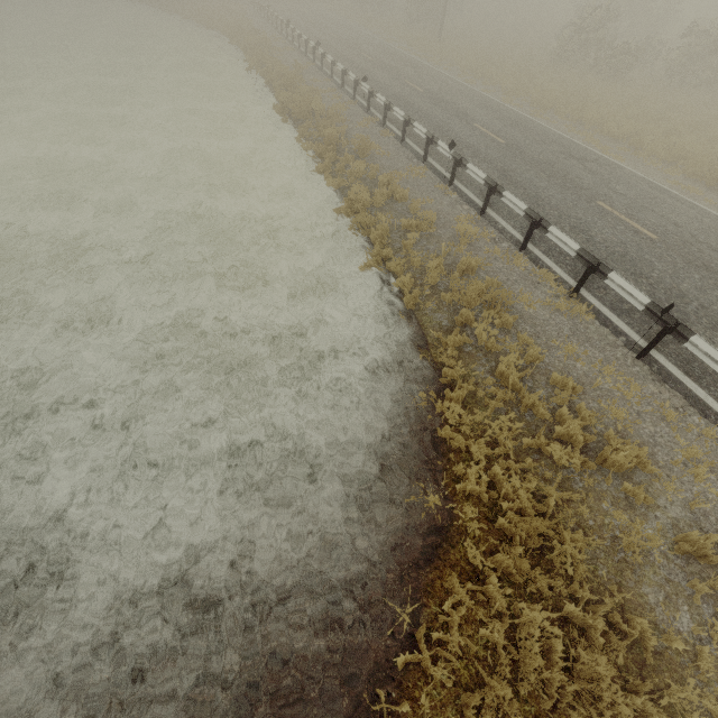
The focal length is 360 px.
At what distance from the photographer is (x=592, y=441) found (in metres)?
6.11

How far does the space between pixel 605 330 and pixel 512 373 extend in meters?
2.93

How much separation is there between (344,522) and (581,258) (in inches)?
310

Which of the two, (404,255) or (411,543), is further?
(404,255)

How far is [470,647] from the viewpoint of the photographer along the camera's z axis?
4.39 metres

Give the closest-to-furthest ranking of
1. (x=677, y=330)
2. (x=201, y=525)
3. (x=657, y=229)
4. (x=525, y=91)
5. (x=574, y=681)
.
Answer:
(x=574, y=681), (x=201, y=525), (x=677, y=330), (x=657, y=229), (x=525, y=91)

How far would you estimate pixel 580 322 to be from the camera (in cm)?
806

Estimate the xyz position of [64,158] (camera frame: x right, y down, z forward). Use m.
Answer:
(-11.22, -7.63, 13.68)

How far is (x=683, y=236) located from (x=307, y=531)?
12.7m

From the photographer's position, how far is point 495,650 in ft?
14.4

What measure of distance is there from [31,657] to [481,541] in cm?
579

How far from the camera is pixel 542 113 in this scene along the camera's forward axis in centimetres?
1834

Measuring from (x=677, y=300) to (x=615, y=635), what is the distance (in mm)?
7451

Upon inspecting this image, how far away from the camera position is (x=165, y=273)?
9375mm

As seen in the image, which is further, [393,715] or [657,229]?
[657,229]

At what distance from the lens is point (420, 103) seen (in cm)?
1752

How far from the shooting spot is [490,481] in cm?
576

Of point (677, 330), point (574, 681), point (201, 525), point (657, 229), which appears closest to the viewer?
point (574, 681)

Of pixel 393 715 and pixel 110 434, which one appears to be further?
pixel 110 434

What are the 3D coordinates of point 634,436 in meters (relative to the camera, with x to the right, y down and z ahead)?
(4.76, 1.35, 6.20)

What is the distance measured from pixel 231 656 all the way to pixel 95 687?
1.50 meters

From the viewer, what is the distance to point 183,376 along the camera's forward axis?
716cm
